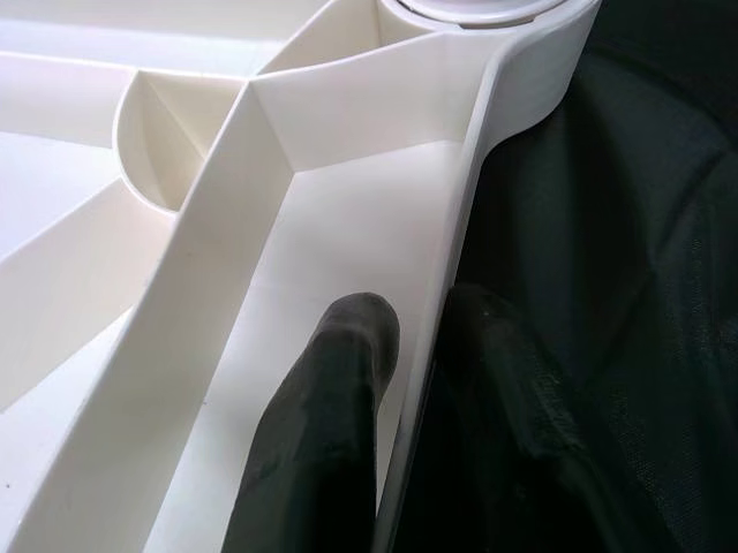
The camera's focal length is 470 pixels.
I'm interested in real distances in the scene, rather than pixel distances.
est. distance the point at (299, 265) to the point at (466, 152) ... 0.066 metres
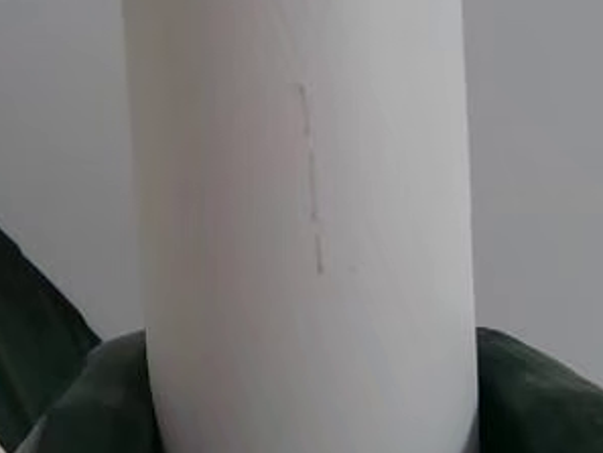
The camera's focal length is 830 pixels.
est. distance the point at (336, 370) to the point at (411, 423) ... 0.008 metres
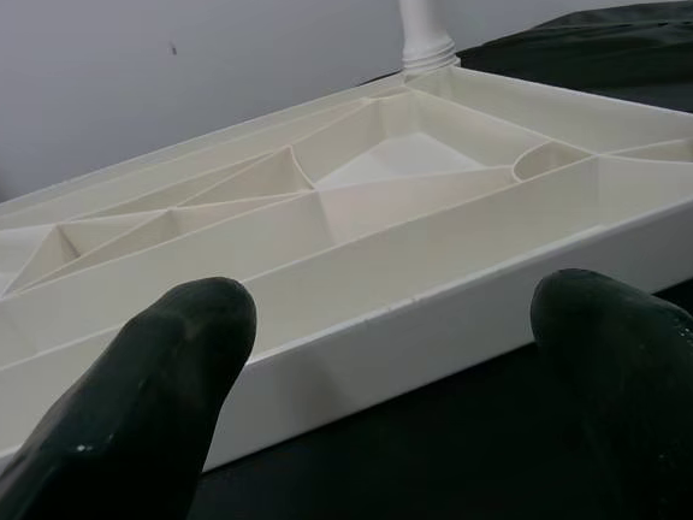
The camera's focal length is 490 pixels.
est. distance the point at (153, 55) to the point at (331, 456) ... 0.527 metres
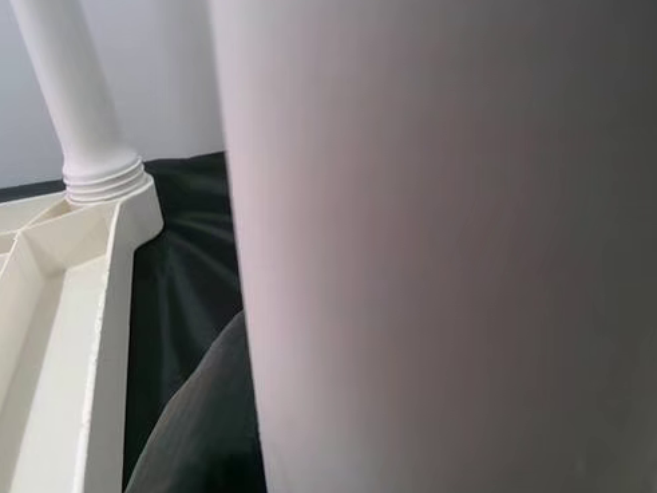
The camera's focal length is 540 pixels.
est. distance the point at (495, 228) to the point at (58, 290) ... 0.353 metres
